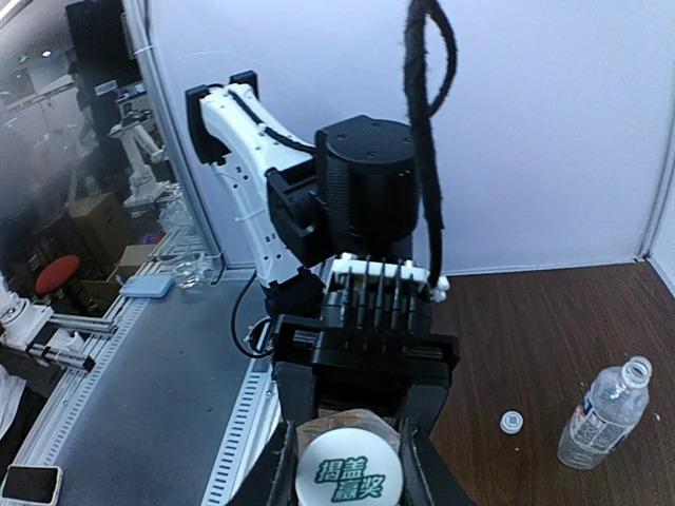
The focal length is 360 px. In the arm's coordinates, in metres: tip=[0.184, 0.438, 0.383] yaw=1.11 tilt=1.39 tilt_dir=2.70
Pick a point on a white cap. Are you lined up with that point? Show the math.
White cap: at (348, 464)
Spot straight below the gripper: (348, 442)
Error right in the picture ≈ 0.000 m
Error up in the picture ≈ -0.010 m
Picture right, in the arm's axes = (cos(yaw), sin(yaw)) = (cos(1.11), sin(1.11)) = (0.445, 0.896)
Picture up, in the arm's axes = (-sin(yaw), cos(yaw)) = (-0.896, 0.445)
Move = error right × picture right + error up × picture up = 0.000 × (0.445, 0.896) + (-0.010) × (-0.896, 0.445) = (0.009, -0.004) m
New position = tip + move = (0.184, 0.438) + (0.009, -0.004) = (0.193, 0.434) m
Distance to move = √(0.009² + (-0.004)²) = 0.010 m
Lined up (within 0.02 m)? 0.010 < 0.02, so yes
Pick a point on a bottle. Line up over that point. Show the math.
Bottle: at (610, 410)
Spot straight below the gripper: (348, 442)
Error right in the picture ≈ 0.236 m
Error up in the picture ≈ 0.083 m
Picture right, in the arm's axes = (cos(yaw), sin(yaw)) = (cos(1.11), sin(1.11)) = (0.445, 0.896)
Picture up, in the arm's axes = (-sin(yaw), cos(yaw)) = (-0.896, 0.445)
Move = error right × picture right + error up × picture up = 0.236 × (0.445, 0.896) + 0.083 × (-0.896, 0.445) = (0.031, 0.248) m
New position = tip + move = (0.184, 0.438) + (0.031, 0.248) = (0.215, 0.686) m
Distance to move = √(0.031² + 0.248²) = 0.250 m
Lined up to begin with (within 0.02 m)? 0.250 ≥ 0.02, so no
